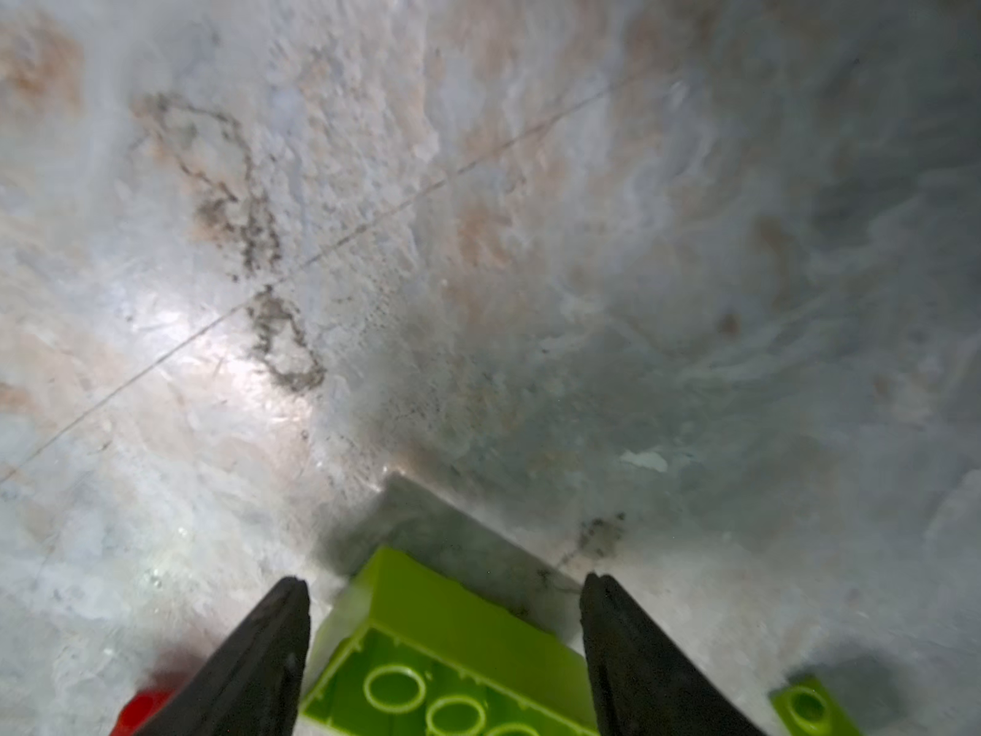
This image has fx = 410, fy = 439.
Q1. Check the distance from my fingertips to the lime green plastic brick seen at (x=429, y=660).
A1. That's about 0.4 inches.

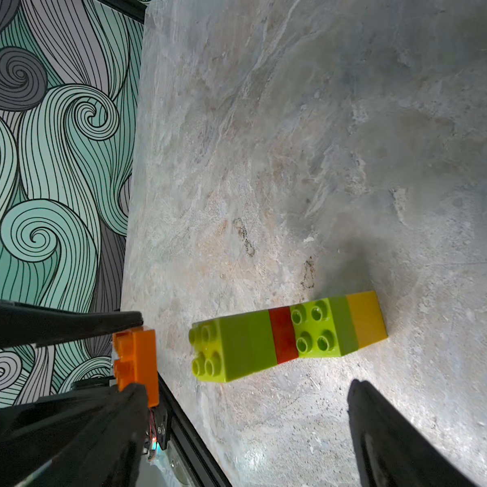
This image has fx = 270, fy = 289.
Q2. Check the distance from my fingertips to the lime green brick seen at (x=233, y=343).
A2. That's about 2.2 inches.

